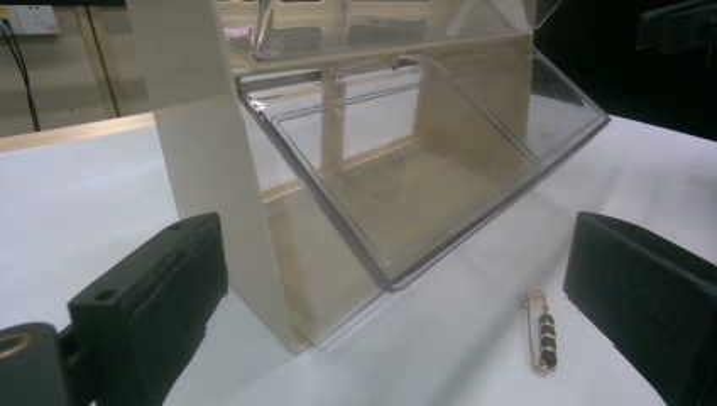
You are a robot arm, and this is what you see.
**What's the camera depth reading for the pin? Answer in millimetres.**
205 millimeters.

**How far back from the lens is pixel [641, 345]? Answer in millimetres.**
70 millimeters.

